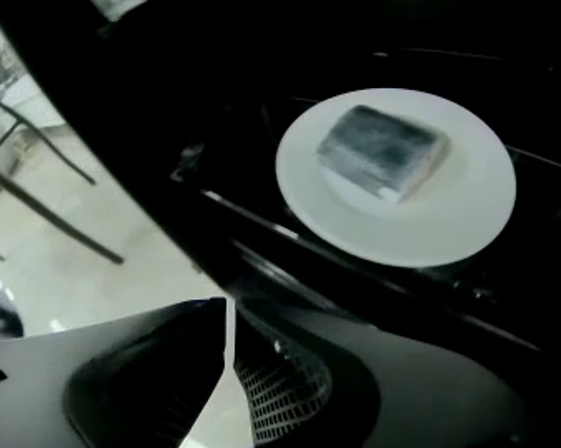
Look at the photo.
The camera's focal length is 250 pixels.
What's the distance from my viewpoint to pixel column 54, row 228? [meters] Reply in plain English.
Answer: I'd say 0.580 m.
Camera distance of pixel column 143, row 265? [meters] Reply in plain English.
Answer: That's 0.462 m.
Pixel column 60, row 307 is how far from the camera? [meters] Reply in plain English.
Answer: It's about 0.437 m away.
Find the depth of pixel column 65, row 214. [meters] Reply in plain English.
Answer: Looks like 0.606 m.
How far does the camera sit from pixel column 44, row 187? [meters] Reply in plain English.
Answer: The depth is 0.729 m.
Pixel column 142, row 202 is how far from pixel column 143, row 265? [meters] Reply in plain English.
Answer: About 0.340 m apart.
